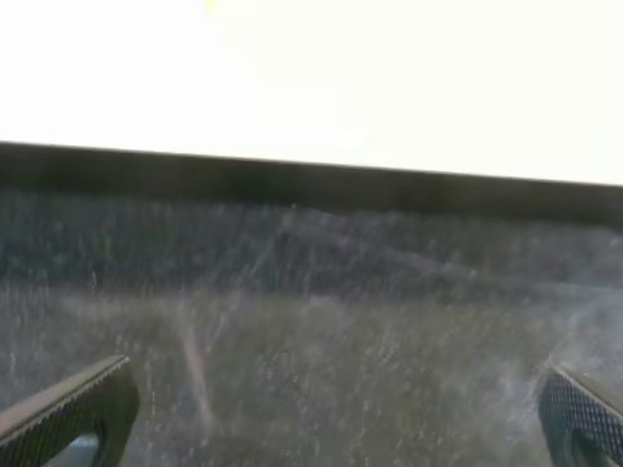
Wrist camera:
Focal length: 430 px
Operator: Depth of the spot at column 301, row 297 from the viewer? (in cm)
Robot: 27.6
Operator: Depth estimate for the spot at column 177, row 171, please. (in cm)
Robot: 34.2
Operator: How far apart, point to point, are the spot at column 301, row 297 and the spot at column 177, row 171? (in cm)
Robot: 15.0
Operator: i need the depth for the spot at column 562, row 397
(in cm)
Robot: 8.5
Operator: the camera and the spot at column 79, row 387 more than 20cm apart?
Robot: No
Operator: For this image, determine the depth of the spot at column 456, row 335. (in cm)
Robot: 26.3
